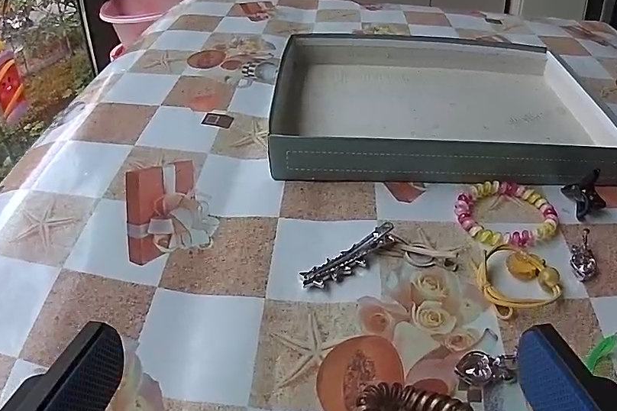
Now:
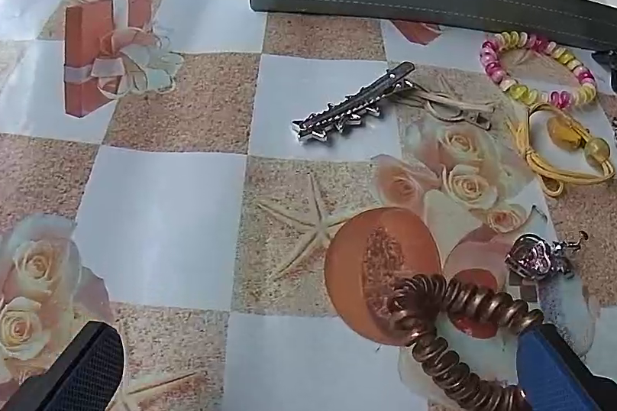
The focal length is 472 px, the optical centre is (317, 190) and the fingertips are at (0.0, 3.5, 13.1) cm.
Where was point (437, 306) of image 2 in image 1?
[396, 405]
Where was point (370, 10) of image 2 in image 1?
[366, 176]
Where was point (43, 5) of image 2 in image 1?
[106, 168]
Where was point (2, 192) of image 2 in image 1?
[82, 316]
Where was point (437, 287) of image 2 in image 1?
[394, 391]
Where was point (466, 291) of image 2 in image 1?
[417, 394]
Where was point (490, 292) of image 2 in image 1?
[435, 395]
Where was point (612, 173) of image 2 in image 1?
[561, 295]
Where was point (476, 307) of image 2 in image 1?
[424, 406]
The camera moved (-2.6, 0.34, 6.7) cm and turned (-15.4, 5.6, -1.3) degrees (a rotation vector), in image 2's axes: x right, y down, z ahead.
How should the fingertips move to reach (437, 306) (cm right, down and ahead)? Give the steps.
Same point in image 1: (396, 405)
Lens distortion: significant, but it mostly cancels in the depth
Corrected for the turn = (396, 405) rotated by (15.4, -5.6, 1.3) degrees = (342, 265)
Shift in x = 342 − 437 = -95 px
Pixels from centre = 342 − 317 = 25 px
Depth = (focal length × move right − pixels from centre × move ahead) ÷ shift = (472 × (-2.6) − 25 × 6.7) ÷ (-95) = (-1227.2 − 167.5) ÷ (-95) = -1394.7 ÷ (-95) = 14.7 cm
Right of the camera ≈ 3.9 cm
Down from the camera ≈ 3.8 cm
Offset = (right, down, depth) − fingertips = (3.9, 3.8, 14.7) − (0.0, 3.5, 13.1) = (3.9, 0.3, 1.6) cm
Between the fingers? maybe
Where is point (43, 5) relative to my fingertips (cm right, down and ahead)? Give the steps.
Same point in image 1: (106, 168)
Lens distortion: too large to triangulate
Depth by eye ≈ 23.1 cm
Right of the camera ≈ -16.3 cm
Down from the camera ≈ -11.0 cm
Offset = (right, down, depth) − fingertips = (-16.3, -11.0, 23.1) − (0.0, 3.5, 13.1) = (-16.3, -14.5, 10.0) cm
Between the fingers? no
